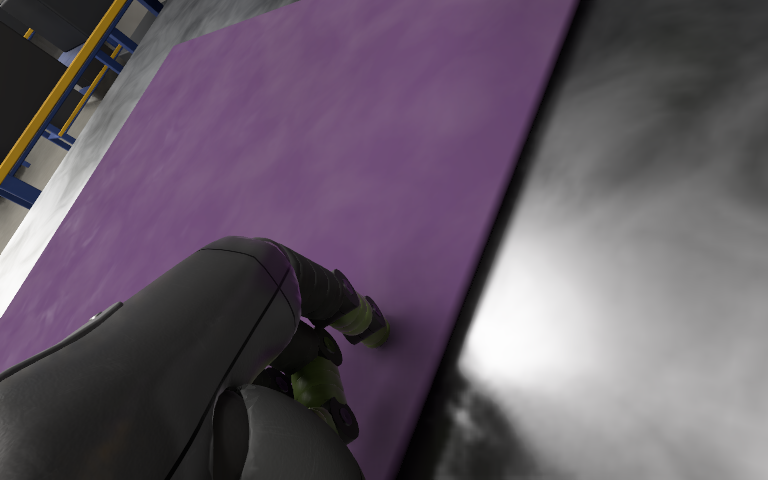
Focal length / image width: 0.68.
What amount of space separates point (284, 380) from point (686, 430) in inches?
4.94

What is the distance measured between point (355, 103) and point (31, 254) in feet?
1.61

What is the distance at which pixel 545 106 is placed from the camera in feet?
0.76

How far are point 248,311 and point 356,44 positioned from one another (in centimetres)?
27.6

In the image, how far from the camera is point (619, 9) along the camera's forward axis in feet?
0.77

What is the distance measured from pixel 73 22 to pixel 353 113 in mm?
1707

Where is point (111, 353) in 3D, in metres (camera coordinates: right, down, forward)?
(-0.044, 0.018, 0.085)

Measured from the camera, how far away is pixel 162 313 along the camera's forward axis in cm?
9.9

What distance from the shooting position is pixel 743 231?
0.524 ft

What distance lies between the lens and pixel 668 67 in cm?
20.4

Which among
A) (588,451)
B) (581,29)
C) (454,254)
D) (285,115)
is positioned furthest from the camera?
(285,115)

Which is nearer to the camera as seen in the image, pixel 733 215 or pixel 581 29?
pixel 733 215

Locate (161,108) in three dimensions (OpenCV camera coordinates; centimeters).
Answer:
(-22.7, -13.4, 53.5)

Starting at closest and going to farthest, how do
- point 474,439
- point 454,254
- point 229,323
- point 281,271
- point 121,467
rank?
1. point 121,467
2. point 229,323
3. point 281,271
4. point 474,439
5. point 454,254

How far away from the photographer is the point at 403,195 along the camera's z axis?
24.8cm

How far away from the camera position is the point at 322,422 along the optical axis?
10.5 centimetres

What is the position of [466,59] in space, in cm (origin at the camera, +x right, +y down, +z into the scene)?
(4.2, -9.2, 26.8)

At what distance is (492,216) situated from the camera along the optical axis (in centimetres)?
21.1

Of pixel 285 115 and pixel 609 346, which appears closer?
pixel 609 346

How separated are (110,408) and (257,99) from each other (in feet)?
1.17

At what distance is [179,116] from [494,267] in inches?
15.29

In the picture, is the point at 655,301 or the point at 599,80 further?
the point at 599,80

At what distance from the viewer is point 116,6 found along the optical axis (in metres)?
1.60
